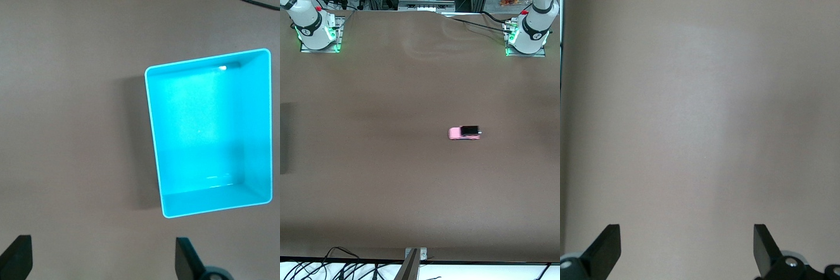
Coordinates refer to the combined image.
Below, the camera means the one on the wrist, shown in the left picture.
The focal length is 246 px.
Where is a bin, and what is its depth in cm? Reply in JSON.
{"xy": [202, 139], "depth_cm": 59.6}
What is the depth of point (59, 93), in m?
0.575
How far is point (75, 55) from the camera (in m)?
0.556
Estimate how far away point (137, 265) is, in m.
0.679
